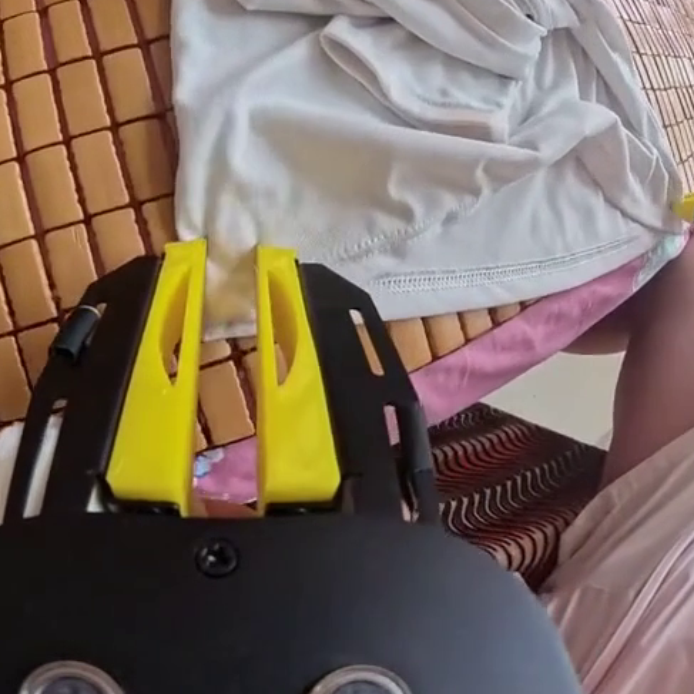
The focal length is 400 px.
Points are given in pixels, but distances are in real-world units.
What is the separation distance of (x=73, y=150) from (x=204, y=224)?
0.231 feet

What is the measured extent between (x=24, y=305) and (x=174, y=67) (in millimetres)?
131

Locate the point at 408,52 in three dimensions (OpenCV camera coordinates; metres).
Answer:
(0.045, -0.158, 0.187)

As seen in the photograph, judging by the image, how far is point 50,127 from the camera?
0.124 metres

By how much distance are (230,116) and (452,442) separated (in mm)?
434

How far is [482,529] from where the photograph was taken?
0.339m

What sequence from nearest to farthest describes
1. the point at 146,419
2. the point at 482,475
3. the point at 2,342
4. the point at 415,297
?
the point at 146,419 < the point at 2,342 < the point at 415,297 < the point at 482,475

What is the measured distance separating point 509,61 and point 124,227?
24.4 cm

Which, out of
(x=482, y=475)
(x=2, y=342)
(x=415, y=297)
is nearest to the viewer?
(x=2, y=342)

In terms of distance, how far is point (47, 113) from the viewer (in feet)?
0.399

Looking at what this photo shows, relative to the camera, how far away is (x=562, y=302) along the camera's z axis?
265 millimetres

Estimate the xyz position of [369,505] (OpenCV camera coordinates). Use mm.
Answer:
(5, 27, 69)

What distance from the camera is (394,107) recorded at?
0.617 ft

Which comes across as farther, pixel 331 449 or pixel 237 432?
pixel 237 432

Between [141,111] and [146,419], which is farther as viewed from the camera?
[141,111]

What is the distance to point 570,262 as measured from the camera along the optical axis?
0.853 feet

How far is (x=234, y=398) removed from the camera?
180mm

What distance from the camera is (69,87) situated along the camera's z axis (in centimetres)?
12.3

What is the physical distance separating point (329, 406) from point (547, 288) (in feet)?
0.732

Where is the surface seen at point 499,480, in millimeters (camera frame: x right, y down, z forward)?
(157, 138, 401)

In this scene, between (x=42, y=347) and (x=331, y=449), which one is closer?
(x=331, y=449)

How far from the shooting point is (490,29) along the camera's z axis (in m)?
0.183

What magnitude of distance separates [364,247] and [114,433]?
0.152m
